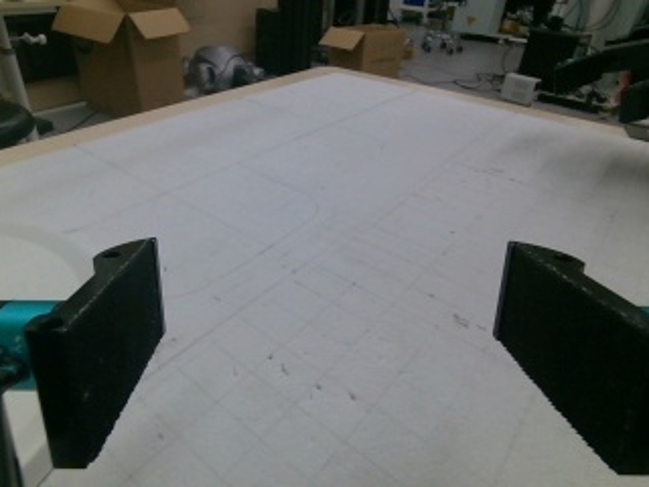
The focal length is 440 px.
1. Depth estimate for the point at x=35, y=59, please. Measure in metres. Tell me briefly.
Seen from the camera, the point at x=35, y=59 lies at a depth of 2.128 m.
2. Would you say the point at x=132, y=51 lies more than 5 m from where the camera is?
No
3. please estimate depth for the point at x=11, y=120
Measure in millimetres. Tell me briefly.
Along the camera's viewing axis, the point at x=11, y=120 is 948 mm out.
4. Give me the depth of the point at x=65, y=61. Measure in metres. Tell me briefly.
The range from the camera to the point at x=65, y=61 is 2.255 m.
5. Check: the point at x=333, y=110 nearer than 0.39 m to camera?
No
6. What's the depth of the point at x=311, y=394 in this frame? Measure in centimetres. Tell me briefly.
Seen from the camera, the point at x=311, y=394 lies at a depth of 17.9 cm.
